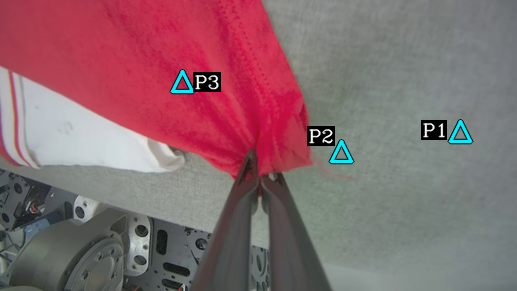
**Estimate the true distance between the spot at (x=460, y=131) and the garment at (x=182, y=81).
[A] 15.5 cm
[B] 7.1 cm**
A

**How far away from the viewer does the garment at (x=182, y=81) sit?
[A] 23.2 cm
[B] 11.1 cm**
B

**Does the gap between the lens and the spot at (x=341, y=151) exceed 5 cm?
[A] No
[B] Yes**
B

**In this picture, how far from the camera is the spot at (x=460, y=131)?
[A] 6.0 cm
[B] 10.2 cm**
B

